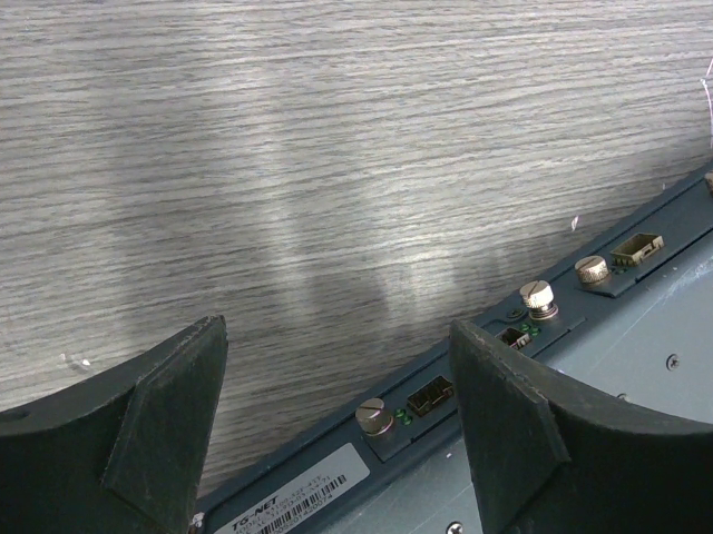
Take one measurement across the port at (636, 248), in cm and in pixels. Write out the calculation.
True size ≈ 1.7 cm
Opposite edges: (615, 263), (658, 235)
Size in the image = √((658 - 615)² + (263 - 235)²) = 51 px
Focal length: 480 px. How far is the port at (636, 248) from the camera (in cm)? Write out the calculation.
Depth = focal length · true size / size in the image = 480 · 1.7 / 51 = 16.0 cm
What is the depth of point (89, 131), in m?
0.137
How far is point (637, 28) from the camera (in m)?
0.190
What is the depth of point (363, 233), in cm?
16.6
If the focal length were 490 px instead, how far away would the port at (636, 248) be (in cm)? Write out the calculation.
Depth = focal length · true size / size in the image = 490 · 1.7 / 51 = 16.3 cm
